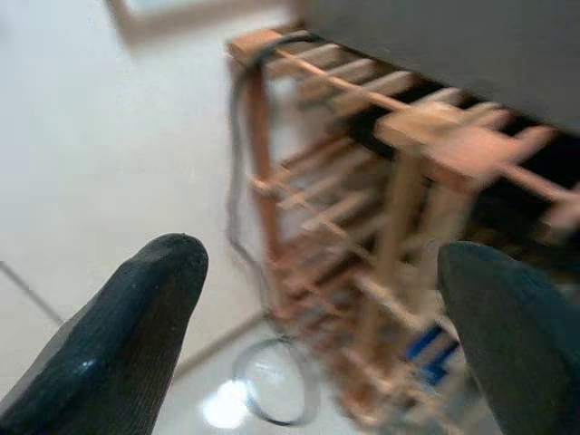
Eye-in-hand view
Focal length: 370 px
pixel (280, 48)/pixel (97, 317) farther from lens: Pixel (280, 48)
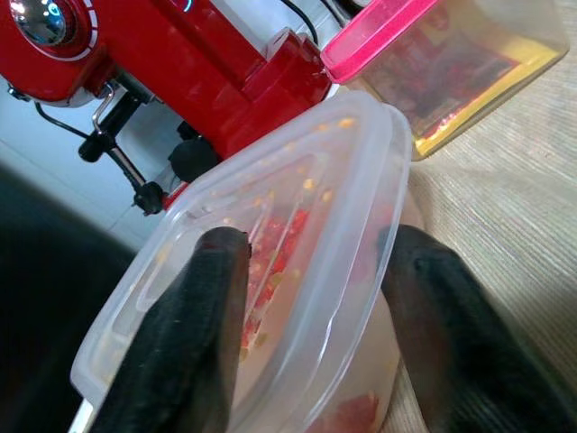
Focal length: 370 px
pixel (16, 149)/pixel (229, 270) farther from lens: Pixel (16, 149)
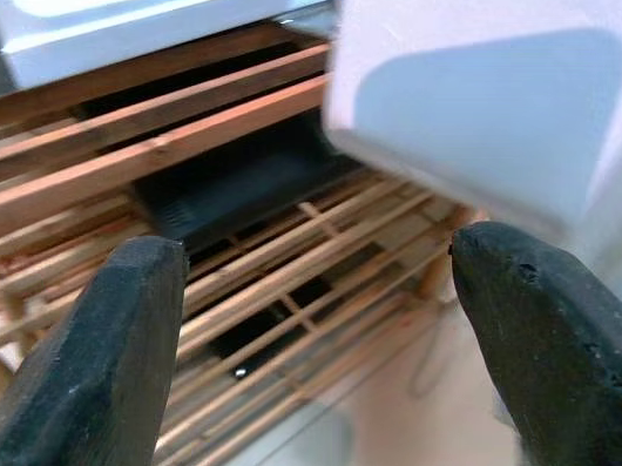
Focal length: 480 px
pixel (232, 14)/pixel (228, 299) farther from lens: Pixel (228, 299)
